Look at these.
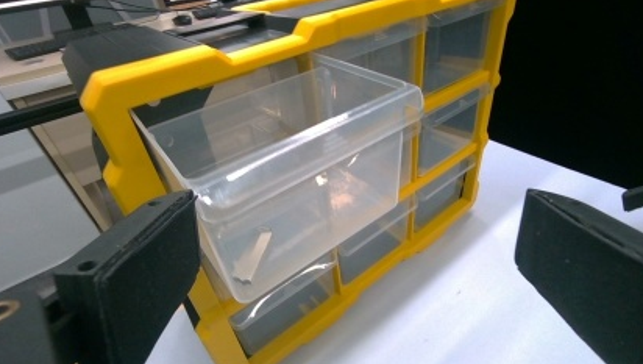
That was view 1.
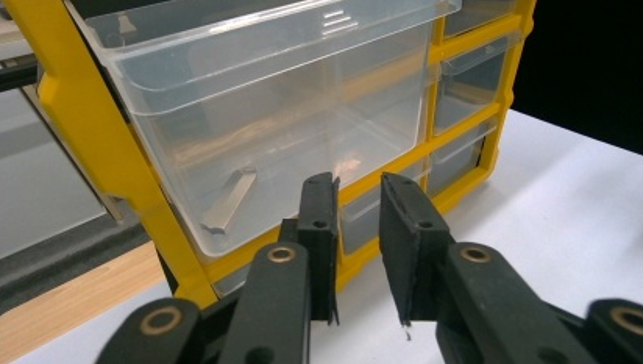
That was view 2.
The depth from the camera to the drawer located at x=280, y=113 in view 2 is 21.2 cm.
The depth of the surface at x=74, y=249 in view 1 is 126.0 cm.
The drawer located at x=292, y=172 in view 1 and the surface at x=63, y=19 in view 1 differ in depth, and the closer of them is the drawer located at x=292, y=172 in view 1.
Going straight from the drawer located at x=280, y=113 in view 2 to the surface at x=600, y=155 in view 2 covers 50.4 cm.
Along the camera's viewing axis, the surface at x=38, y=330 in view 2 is 37.1 cm out.
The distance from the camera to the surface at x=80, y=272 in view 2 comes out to 118.5 cm.
